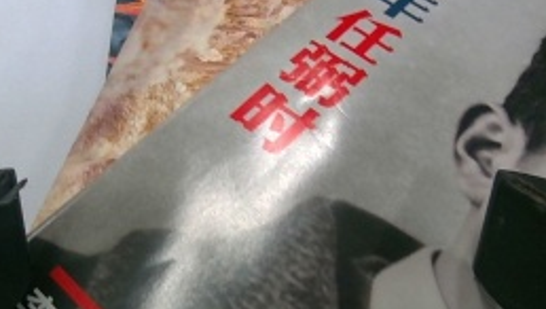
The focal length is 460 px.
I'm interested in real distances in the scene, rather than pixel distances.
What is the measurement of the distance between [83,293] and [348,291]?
1.97 inches

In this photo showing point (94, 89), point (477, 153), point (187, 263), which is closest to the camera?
point (187, 263)

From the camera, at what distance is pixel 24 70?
16.0 cm

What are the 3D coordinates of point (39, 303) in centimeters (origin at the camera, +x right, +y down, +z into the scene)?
(-4.3, 2.8, 7.9)

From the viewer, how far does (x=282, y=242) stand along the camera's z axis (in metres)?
0.090

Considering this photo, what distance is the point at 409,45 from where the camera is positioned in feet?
0.451

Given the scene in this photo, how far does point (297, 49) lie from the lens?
0.133 metres

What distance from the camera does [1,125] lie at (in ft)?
0.481

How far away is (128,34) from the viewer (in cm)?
14.1

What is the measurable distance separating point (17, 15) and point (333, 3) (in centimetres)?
12.2

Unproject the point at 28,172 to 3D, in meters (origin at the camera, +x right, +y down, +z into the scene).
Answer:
(-0.078, 0.006, 0.139)

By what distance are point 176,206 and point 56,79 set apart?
98 mm

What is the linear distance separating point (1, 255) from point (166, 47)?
77 mm

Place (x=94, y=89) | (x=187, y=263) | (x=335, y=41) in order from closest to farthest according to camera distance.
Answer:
(x=187, y=263) → (x=335, y=41) → (x=94, y=89)

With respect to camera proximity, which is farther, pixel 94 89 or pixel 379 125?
pixel 94 89

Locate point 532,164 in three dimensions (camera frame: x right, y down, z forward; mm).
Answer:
(56, 2, 107)

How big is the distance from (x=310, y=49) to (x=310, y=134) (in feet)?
0.129

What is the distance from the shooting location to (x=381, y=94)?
11.3 centimetres

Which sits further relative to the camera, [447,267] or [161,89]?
[161,89]

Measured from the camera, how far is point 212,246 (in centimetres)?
8.8

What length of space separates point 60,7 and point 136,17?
5.6 cm

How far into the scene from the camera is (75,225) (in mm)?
87

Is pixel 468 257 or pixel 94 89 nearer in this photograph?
pixel 468 257
